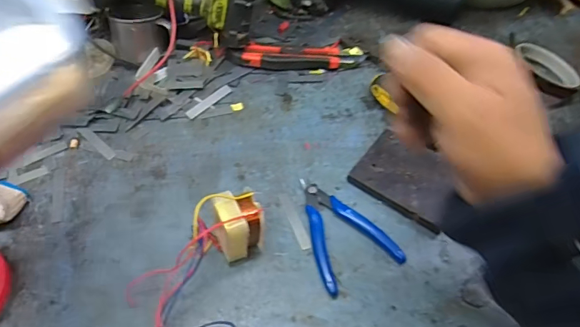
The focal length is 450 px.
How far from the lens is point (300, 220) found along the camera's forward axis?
46.0 centimetres

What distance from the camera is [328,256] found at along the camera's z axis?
0.431m

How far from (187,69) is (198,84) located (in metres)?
0.031

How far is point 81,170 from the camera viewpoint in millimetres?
492

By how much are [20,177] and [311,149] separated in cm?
32.3

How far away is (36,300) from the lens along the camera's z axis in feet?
1.315

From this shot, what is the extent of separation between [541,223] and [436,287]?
169 millimetres

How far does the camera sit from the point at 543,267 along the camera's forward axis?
0.284 metres

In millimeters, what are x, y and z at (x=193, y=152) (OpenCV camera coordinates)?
(-110, -13, 509)

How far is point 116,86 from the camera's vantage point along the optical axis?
0.554 metres

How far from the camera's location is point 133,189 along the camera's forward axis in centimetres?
47.7

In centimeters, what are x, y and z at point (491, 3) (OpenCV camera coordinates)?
(28.6, -22.9, 66.7)

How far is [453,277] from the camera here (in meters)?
0.428

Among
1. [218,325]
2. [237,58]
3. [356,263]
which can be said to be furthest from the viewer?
[237,58]

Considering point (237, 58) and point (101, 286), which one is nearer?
point (101, 286)

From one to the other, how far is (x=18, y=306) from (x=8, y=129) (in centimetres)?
24.7

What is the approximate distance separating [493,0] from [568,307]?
508 millimetres

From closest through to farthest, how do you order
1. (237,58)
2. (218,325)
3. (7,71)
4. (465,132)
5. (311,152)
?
(7,71)
(465,132)
(218,325)
(311,152)
(237,58)

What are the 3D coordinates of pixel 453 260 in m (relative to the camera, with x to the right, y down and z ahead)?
(0.152, 0.091, 0.437)

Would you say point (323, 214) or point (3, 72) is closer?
point (3, 72)

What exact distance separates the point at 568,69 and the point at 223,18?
1.404 ft

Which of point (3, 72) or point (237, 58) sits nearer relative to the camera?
point (3, 72)

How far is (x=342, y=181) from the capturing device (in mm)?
489
